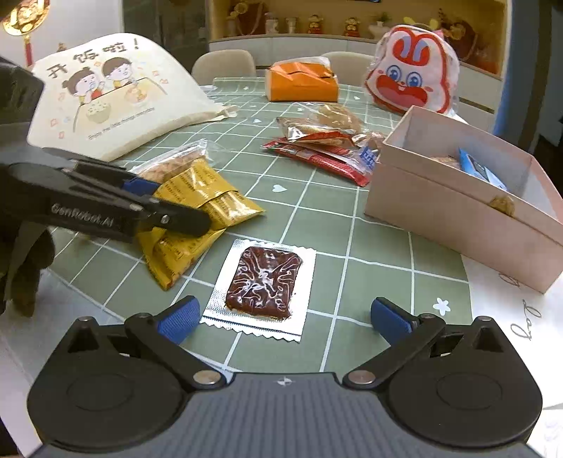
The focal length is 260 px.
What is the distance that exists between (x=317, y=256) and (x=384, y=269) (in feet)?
0.158

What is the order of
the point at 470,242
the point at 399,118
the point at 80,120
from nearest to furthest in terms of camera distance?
the point at 470,242 → the point at 80,120 → the point at 399,118

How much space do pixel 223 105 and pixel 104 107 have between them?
0.271 m

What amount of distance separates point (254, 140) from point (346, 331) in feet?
0.928

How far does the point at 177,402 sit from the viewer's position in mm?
46

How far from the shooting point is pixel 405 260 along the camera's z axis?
18.1cm

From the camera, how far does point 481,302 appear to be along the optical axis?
5.85 inches

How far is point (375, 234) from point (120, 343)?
187mm

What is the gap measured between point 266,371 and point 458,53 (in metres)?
1.724

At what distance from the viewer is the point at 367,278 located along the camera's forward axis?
0.557ft

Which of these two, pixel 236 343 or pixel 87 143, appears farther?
pixel 87 143

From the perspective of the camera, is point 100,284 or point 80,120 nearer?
point 100,284

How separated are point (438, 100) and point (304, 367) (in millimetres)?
535

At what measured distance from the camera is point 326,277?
0.562 ft

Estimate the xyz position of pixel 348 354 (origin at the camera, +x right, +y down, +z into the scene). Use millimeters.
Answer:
(35, 63, 132)

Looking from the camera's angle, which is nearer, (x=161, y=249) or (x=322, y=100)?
(x=161, y=249)

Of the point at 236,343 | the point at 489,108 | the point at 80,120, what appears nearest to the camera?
the point at 236,343

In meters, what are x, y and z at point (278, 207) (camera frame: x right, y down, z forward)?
(-0.005, -0.029, 0.227)

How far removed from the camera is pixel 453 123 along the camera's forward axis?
0.908 ft

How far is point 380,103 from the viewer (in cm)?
50.0

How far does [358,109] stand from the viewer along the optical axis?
480 mm

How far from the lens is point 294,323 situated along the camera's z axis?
0.147 meters

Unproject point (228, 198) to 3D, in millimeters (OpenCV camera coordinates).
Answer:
(-43, -32, 195)
